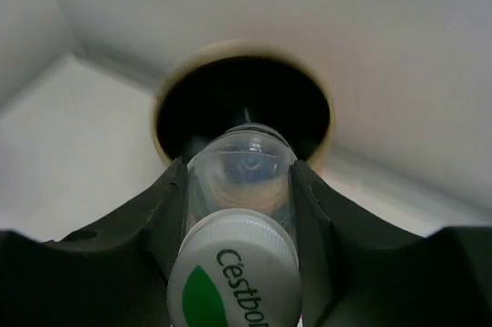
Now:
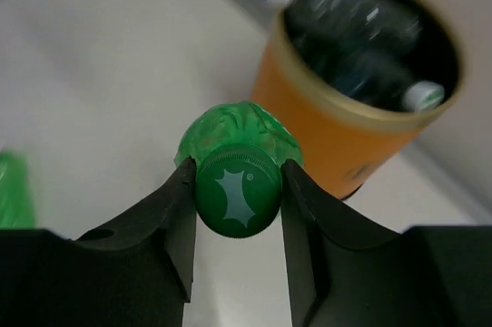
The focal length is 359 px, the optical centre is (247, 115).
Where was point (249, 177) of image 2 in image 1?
moved
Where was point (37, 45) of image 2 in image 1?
out of view
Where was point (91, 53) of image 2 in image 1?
[29, 178]
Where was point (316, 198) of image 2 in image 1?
on the gripper
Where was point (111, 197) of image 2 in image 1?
hidden
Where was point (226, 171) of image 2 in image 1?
moved
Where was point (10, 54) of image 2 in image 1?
out of view
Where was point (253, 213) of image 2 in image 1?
moved
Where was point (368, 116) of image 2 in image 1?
hidden
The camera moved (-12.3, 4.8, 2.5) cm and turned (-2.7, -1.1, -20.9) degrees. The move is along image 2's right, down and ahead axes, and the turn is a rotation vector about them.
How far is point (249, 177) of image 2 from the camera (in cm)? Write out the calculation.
In image 1: it moved, so can't triangulate
Depth: about 12.0 cm
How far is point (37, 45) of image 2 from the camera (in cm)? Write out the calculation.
In image 1: out of view, so can't triangulate
Depth: about 64.3 cm
